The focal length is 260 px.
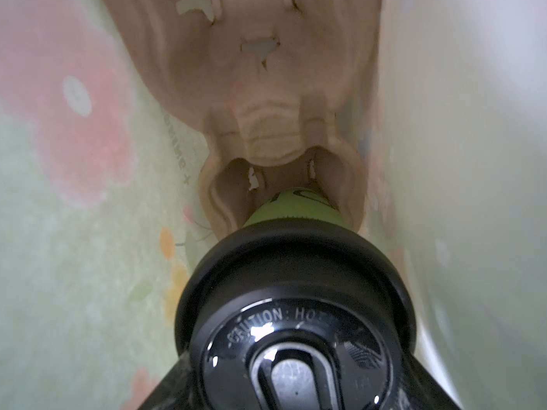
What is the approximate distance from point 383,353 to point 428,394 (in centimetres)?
1.5

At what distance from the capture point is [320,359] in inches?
2.90

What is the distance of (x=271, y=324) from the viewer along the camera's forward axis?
0.07 meters

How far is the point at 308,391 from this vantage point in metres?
0.08

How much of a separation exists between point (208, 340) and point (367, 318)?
4.6 centimetres

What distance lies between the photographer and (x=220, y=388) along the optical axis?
78 mm

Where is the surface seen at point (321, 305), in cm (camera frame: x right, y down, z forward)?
(1.4, 2.7, 7.2)

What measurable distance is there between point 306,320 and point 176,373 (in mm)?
40

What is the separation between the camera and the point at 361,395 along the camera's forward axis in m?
0.08

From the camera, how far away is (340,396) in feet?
0.25

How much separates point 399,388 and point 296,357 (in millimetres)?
38

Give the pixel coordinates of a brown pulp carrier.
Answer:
[275,83]

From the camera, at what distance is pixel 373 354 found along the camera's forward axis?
0.08 meters

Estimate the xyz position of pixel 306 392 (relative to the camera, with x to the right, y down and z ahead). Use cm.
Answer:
(1.0, 5.2, 7.6)

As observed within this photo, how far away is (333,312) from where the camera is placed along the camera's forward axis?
7.3cm
